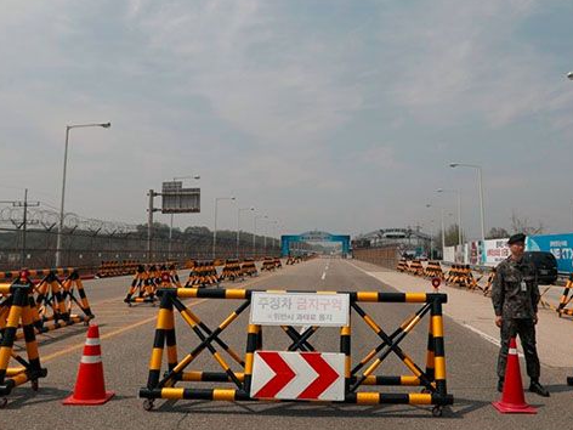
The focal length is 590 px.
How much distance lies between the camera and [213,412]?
5911 mm

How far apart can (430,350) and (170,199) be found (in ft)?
192

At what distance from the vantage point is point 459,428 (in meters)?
5.31

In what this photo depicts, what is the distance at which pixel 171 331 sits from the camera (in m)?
6.79

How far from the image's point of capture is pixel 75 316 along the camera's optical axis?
512 inches

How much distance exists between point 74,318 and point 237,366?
20.0ft

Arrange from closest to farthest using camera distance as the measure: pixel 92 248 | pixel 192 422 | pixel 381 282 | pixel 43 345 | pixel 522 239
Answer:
1. pixel 192 422
2. pixel 522 239
3. pixel 43 345
4. pixel 381 282
5. pixel 92 248

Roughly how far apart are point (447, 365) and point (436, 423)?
2893mm

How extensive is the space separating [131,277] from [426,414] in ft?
103

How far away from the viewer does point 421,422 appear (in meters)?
5.53

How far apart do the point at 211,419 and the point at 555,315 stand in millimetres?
12767

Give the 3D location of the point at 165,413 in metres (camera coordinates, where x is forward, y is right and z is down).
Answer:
(5.88, -1.16, 1.93)

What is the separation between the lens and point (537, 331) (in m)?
12.2

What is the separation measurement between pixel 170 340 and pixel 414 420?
2.84m

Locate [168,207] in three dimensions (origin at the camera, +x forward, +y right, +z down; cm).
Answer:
(6257, -1216, -82)

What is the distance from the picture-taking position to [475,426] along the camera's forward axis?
17.5 ft

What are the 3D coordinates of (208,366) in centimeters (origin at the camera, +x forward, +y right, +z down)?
(810, -104, 204)

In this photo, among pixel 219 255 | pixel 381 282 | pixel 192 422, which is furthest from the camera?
pixel 219 255

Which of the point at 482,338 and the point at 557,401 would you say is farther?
the point at 482,338

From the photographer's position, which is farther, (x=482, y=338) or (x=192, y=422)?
(x=482, y=338)

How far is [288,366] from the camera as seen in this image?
600 centimetres

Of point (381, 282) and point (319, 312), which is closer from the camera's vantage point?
point (319, 312)

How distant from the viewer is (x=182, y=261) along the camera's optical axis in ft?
191
